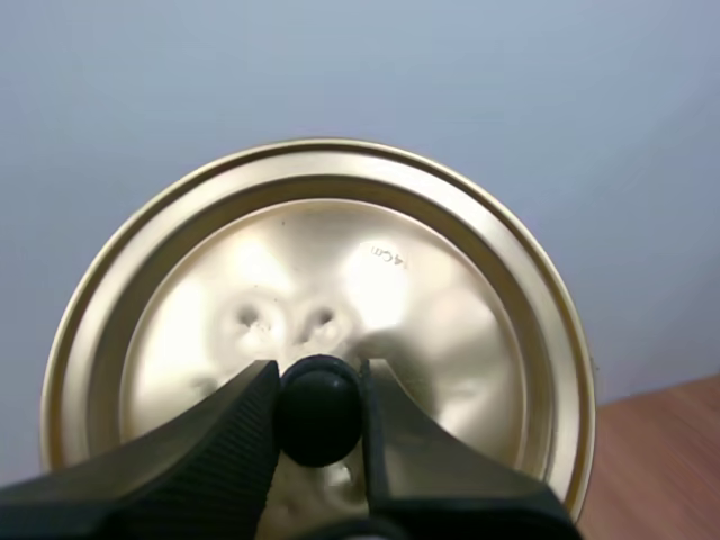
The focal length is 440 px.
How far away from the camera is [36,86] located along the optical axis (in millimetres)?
283

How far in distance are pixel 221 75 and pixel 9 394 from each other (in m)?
0.339

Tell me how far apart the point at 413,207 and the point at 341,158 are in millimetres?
30

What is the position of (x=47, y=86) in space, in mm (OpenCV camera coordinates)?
(-210, -120, 285)

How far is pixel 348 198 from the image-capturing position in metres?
0.157

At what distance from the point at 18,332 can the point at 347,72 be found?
1.125ft

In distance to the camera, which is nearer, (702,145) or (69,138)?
(69,138)

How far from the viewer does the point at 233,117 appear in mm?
326

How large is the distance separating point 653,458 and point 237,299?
2.137ft

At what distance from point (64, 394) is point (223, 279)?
2.33 inches

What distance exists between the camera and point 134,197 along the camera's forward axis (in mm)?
333

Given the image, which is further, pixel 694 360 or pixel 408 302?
pixel 694 360

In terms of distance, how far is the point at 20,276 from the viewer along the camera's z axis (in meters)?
0.338

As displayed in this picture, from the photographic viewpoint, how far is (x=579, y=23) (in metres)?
0.370

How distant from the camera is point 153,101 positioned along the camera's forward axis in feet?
1.006

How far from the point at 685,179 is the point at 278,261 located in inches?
20.70

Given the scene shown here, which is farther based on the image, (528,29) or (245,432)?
(528,29)

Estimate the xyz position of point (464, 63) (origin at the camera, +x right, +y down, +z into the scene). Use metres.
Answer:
(0.079, -0.170, 0.359)

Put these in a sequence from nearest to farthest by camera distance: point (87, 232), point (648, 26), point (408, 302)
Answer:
point (408, 302)
point (87, 232)
point (648, 26)

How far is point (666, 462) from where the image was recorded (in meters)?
0.572

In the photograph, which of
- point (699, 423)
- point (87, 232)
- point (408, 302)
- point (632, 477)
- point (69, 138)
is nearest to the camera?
point (408, 302)

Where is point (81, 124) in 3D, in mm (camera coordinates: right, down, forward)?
(-199, -100, 300)

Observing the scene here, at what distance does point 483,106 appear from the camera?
0.381 metres
